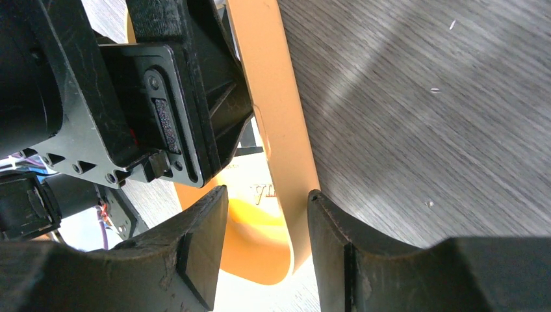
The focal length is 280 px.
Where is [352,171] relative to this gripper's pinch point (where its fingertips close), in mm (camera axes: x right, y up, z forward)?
(48, 12, 7)

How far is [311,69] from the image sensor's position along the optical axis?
0.498 ft

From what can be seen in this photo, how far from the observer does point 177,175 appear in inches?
4.19

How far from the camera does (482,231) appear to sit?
124 millimetres

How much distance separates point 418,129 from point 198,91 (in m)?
0.098

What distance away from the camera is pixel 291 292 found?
22.5 cm

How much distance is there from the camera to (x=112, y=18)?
10.46 inches

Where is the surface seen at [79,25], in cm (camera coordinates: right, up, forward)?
(-5.2, 3.6, 7.5)

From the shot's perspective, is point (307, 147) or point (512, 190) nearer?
point (512, 190)

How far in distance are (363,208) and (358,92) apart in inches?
2.53

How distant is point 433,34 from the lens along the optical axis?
0.113 metres

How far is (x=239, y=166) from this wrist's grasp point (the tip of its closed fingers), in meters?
0.059

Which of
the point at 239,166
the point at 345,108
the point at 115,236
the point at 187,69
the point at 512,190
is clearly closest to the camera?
the point at 187,69

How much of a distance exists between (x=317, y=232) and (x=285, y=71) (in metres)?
0.082

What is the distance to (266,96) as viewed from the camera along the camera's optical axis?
5.23 inches

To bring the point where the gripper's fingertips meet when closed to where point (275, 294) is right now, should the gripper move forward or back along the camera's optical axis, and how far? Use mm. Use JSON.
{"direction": "forward", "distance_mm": 91}

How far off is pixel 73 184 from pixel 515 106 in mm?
469

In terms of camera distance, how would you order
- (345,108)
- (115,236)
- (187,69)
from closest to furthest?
(187,69) → (345,108) → (115,236)

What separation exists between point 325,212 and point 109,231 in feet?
1.610

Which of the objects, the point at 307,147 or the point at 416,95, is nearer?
the point at 416,95

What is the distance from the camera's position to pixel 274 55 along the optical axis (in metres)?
0.140

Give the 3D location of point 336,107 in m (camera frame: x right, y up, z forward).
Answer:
(0.034, 0.028, 0.150)

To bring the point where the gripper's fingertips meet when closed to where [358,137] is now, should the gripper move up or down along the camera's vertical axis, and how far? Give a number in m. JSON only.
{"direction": "up", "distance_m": 0.030}

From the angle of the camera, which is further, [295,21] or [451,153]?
[295,21]

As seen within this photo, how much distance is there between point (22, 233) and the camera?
332 mm

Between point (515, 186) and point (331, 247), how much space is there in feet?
0.275

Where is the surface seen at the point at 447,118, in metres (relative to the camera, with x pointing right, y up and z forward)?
(0.075, 0.017, 0.119)
